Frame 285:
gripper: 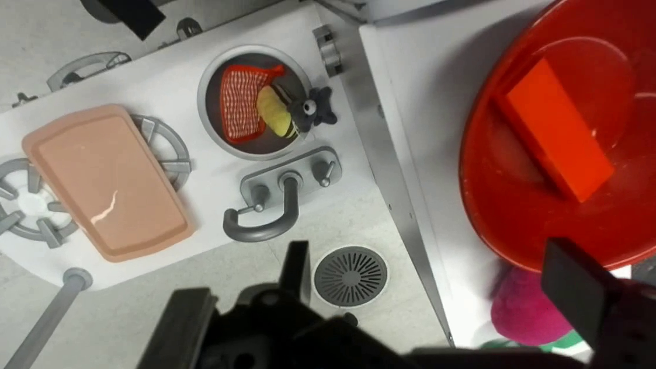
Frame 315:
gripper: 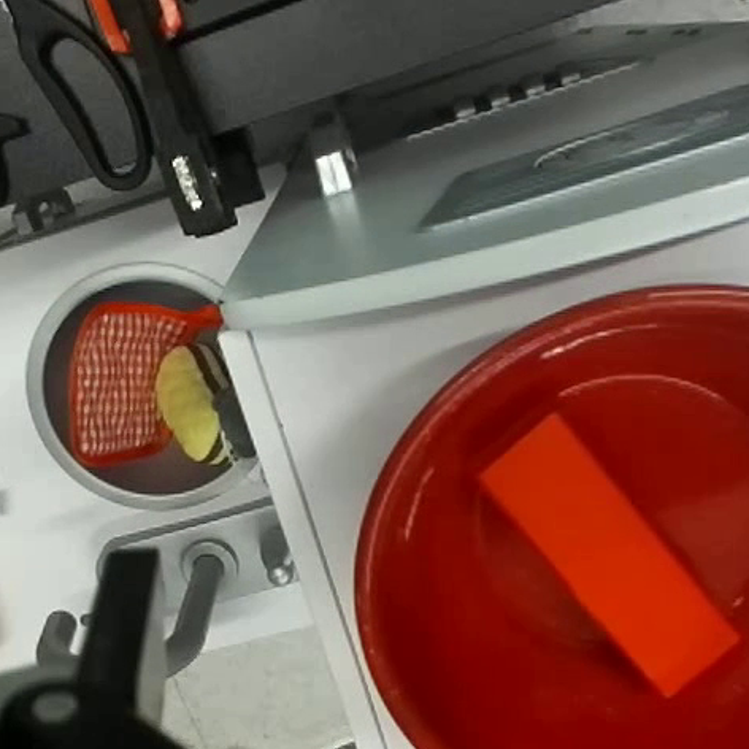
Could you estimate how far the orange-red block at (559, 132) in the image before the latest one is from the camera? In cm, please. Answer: 23.9 centimeters
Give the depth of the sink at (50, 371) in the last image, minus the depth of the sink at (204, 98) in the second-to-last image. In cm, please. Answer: 15.2 centimeters
